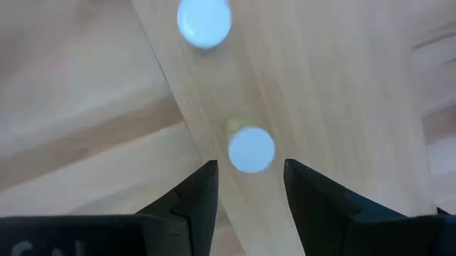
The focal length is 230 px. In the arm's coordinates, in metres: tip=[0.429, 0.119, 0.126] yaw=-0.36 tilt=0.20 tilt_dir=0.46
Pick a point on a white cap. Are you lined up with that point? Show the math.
White cap: at (203, 14)
Where the gripper would land: (242, 156)
Offset right in the picture ≈ -0.021 m
Offset up in the picture ≈ 0.075 m
Picture right, in the arm's axes = (cos(yaw), sin(yaw)) = (cos(-0.36), sin(-0.36)) = (0.936, -0.352)
Picture up, in the arm's axes = (-sin(yaw), cos(yaw)) = (0.352, 0.936)
Move = offset right × picture right + offset up × picture up = -0.021 × (0.936, -0.352) + 0.075 × (0.352, 0.936) = (0.007, 0.078) m
Goal = tip + move = (0.429, 0.119) + (0.007, 0.078) = (0.436, 0.197) m
Length of the move = √(0.007² + 0.078²) = 0.078 m
Lined up (within 0.02 m)? 0.078 ≥ 0.02, so no
